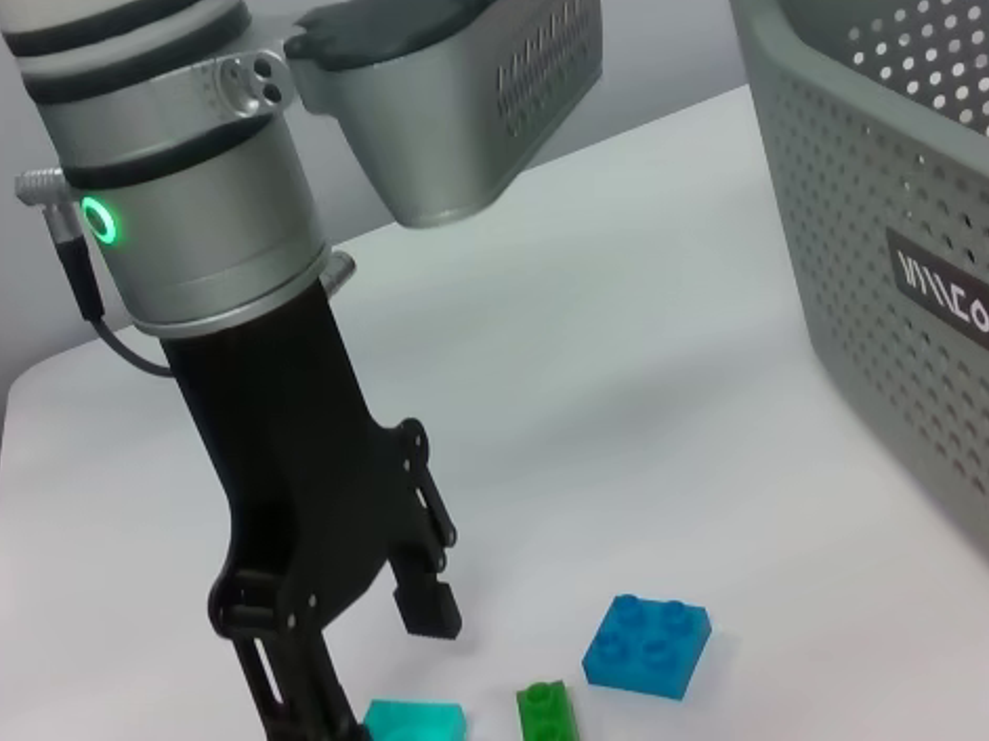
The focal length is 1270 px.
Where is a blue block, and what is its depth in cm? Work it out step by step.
Pixel: (647, 647)
Endpoints: (595, 636), (701, 654)
Size in pixels = √((701 − 595)² + (654 − 636)²) = 108 px
Actual size ≈ 3.4 cm
Distance from the camera = focal length × actual size / size in pixels = 1270 × 3.4 / 108 = 40.0 cm
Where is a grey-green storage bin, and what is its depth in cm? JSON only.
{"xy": [899, 99], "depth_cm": 34.6}
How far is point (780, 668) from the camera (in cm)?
39.0
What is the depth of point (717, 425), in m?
0.505
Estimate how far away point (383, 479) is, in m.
0.382
